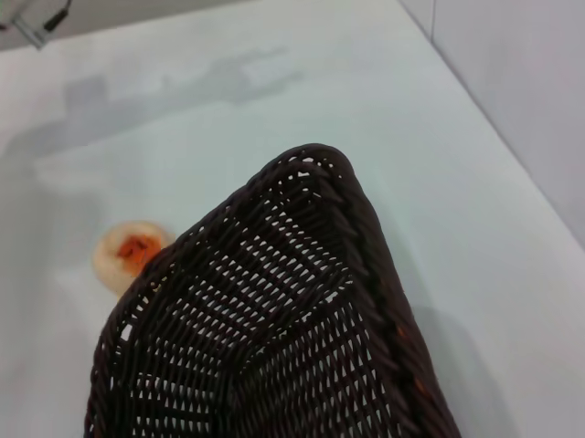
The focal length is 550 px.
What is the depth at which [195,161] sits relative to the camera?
1.778 ft

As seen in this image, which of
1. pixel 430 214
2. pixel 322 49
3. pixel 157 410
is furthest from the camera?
pixel 322 49

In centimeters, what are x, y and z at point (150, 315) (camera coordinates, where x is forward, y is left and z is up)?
(33.2, 8.9, -5.7)

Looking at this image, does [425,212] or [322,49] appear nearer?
[425,212]

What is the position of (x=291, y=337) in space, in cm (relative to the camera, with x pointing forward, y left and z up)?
(38.6, 0.5, -8.2)

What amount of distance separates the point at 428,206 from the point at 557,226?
101 mm

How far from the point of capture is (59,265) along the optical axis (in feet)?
1.542

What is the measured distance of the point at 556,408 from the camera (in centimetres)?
35.2

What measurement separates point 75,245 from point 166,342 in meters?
0.186

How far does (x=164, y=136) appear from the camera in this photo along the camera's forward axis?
573 mm

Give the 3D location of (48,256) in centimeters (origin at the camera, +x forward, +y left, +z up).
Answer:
(47.8, 21.4, -3.1)

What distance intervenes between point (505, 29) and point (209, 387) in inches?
14.46

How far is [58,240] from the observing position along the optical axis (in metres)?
0.490

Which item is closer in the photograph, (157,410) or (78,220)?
(157,410)

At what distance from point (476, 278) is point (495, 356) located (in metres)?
0.064

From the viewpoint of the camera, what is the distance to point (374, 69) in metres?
0.615

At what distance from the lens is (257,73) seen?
24.92 inches

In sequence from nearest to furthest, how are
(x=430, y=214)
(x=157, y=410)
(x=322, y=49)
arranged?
(x=157, y=410) < (x=430, y=214) < (x=322, y=49)

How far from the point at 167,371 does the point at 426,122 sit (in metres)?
0.347

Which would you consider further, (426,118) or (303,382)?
(426,118)

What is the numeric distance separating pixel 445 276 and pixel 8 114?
50.6 centimetres

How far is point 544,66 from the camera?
1.380ft

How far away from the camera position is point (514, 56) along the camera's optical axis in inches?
18.14
